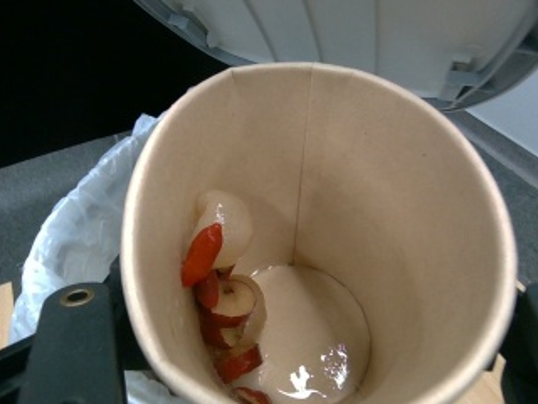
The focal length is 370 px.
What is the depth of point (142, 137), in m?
0.231
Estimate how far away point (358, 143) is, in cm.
11.9
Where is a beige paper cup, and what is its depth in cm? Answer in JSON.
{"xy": [358, 175], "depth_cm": 12.9}
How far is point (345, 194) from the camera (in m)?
0.143
